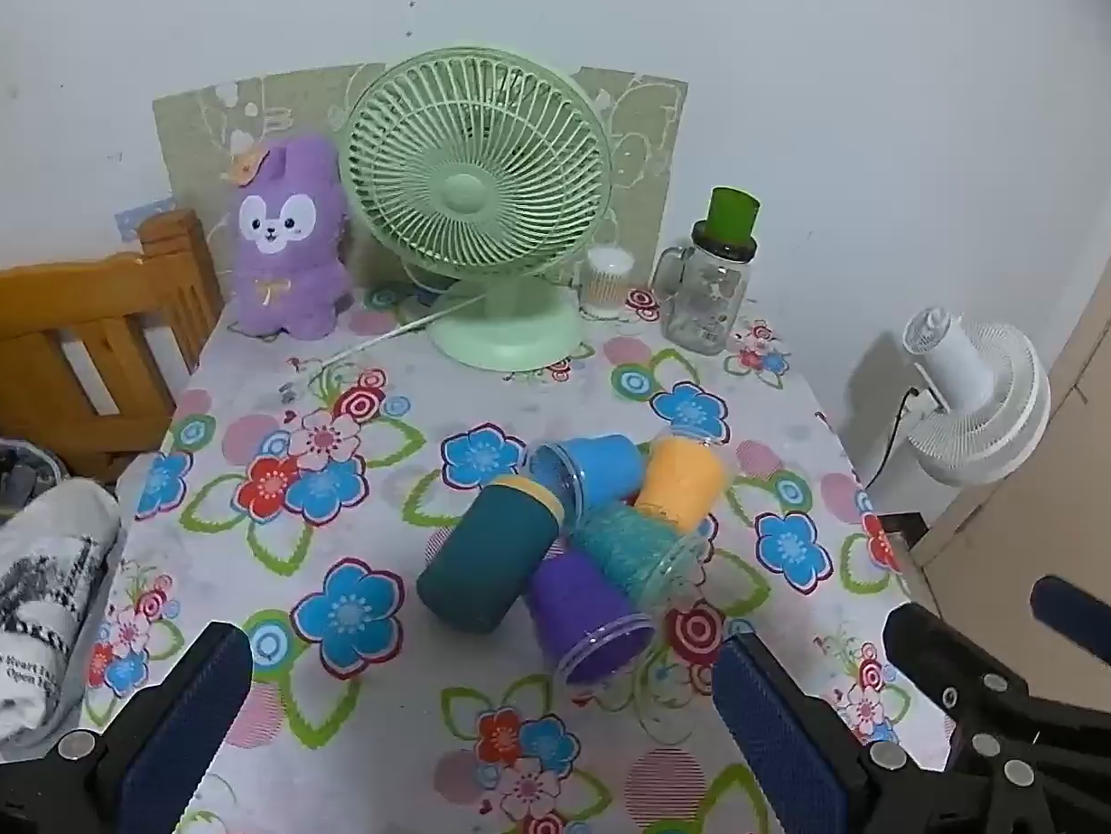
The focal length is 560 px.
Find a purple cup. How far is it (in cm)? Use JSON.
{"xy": [590, 631], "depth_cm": 32.3}
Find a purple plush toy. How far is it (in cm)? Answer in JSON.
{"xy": [289, 202], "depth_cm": 51.3}
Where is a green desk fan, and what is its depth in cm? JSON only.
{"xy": [474, 158], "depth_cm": 36.0}
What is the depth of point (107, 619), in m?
0.376
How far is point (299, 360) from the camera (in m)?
0.582
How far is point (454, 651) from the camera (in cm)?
38.0
